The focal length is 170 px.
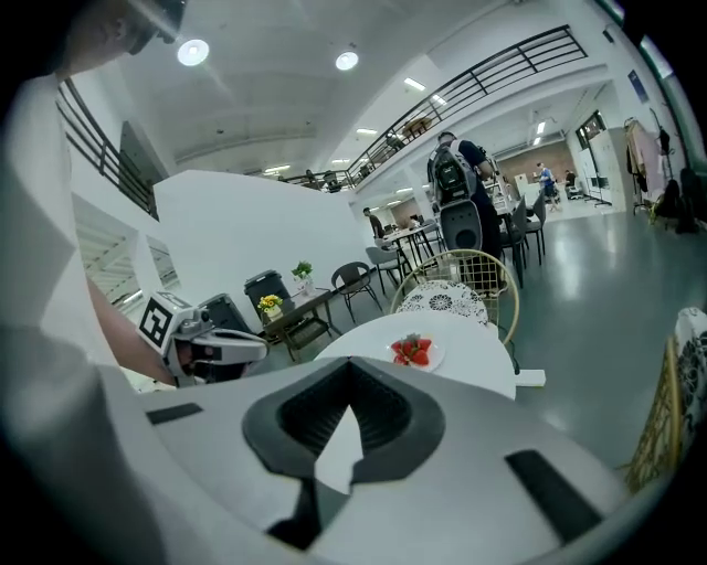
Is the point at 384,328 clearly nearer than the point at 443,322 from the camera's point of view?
No

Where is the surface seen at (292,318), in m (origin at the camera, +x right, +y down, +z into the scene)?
(-0.486, 0.321, 1.283)

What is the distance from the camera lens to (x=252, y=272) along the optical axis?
2.62 m

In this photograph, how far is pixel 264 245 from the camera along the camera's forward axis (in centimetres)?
278.5

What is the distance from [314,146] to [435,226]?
17.741ft

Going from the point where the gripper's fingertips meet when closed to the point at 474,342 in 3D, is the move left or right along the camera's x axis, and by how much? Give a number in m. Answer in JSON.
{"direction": "right", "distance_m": 0.270}

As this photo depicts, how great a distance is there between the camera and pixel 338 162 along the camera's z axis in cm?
571.0

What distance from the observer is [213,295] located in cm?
226.1

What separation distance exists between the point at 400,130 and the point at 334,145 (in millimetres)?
2309

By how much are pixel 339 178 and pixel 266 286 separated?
543.7 centimetres

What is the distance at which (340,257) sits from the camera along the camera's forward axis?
360.3 centimetres

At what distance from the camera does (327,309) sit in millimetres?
1486

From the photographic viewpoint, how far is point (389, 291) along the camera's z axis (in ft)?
8.76

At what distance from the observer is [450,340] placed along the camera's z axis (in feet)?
1.13

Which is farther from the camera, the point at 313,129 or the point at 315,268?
the point at 313,129

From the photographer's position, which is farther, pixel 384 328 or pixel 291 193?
pixel 291 193

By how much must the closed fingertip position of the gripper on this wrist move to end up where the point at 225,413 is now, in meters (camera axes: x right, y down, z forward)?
(-0.037, -0.006, -0.067)

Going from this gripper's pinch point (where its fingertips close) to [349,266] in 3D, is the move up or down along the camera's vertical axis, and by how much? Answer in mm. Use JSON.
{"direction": "up", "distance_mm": 231}

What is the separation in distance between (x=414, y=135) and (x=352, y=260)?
392.4cm

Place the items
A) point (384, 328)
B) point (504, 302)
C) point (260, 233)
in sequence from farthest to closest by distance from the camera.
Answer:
point (260, 233) → point (504, 302) → point (384, 328)

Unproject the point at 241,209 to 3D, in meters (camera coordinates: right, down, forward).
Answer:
(-2.049, -1.285, 2.621)

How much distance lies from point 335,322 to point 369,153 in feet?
18.24

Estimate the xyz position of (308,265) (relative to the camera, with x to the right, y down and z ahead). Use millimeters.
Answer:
(-420, -128, 1567)

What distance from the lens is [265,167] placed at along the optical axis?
4.88m

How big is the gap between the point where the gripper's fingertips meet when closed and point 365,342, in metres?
0.41

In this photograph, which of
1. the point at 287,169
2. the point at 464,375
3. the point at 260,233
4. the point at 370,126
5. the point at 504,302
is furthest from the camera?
the point at 287,169

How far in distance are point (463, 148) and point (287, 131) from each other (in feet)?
19.47
